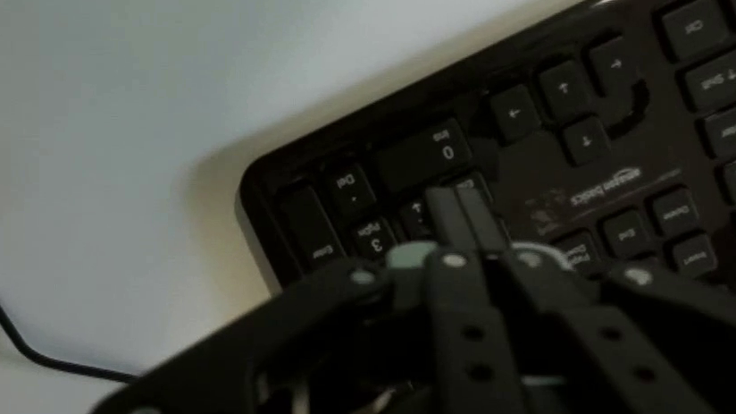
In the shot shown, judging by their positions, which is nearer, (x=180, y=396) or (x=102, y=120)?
(x=180, y=396)

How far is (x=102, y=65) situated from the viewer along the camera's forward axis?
0.23 meters

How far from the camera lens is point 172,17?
0.23m

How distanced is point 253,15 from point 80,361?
0.16 m

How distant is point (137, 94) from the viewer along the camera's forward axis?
23.7 centimetres

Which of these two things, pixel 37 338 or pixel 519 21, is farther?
pixel 37 338

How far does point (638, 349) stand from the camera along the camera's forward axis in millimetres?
98

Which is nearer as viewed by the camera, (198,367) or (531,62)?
(198,367)

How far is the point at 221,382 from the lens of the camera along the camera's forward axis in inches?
3.70

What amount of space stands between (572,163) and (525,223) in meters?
0.03

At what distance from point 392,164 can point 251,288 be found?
0.258ft

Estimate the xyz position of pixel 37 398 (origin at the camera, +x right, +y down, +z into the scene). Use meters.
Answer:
(-0.138, 0.079, 0.270)

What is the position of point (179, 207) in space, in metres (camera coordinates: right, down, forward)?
(-0.073, 0.000, 0.251)

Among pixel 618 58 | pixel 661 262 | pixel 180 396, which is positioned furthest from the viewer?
pixel 661 262

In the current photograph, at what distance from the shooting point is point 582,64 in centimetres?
23.4

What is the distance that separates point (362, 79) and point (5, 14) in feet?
0.43

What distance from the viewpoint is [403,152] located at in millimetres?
233

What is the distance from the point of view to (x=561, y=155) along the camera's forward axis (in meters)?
0.24

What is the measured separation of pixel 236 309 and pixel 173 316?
2.5 centimetres

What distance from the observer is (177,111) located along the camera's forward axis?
24.0 cm

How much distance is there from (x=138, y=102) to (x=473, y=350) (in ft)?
0.60

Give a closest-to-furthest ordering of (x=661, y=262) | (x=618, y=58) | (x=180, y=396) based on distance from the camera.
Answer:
(x=180, y=396), (x=618, y=58), (x=661, y=262)

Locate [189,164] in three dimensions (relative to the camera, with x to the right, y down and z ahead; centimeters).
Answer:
(-6.8, -1.6, 24.6)
